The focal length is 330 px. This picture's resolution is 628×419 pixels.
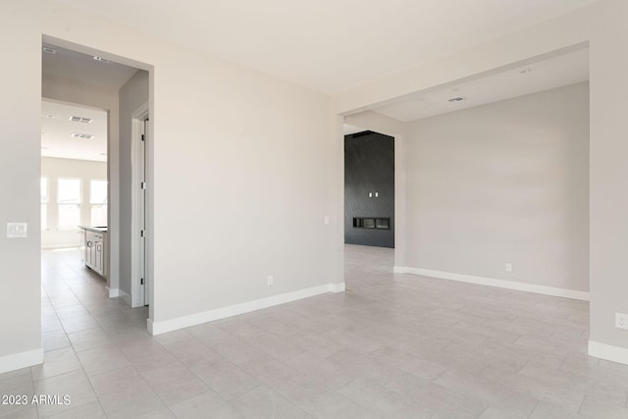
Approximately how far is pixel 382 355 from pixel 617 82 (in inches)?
115

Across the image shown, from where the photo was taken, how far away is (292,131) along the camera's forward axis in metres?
4.56

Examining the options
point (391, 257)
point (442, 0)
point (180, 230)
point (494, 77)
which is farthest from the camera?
point (391, 257)

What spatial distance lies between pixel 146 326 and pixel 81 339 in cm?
56

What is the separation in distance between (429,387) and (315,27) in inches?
124

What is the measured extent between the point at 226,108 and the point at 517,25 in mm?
3032

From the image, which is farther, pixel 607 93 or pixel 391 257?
pixel 391 257

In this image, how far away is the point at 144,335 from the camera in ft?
10.7

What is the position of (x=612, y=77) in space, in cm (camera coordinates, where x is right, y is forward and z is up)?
(242, 269, 107)

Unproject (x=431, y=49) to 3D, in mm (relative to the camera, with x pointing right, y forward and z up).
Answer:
(1247, 3537, 1701)

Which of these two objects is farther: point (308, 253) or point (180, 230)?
point (308, 253)

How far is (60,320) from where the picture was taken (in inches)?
145

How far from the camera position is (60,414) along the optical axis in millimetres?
1989

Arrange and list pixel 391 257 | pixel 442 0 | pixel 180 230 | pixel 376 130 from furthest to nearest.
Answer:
pixel 391 257
pixel 376 130
pixel 180 230
pixel 442 0

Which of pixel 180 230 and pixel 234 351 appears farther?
pixel 180 230

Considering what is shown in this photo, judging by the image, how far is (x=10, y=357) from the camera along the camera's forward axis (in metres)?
2.52

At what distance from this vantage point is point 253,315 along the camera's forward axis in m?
3.88

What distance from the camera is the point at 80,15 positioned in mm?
2836

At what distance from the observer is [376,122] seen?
19.4 feet

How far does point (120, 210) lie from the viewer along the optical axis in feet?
15.5

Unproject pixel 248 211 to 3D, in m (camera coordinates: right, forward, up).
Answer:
(-0.80, 4.07, -0.02)

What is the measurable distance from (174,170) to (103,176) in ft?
36.8

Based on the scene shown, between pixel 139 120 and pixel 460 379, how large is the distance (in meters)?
4.46
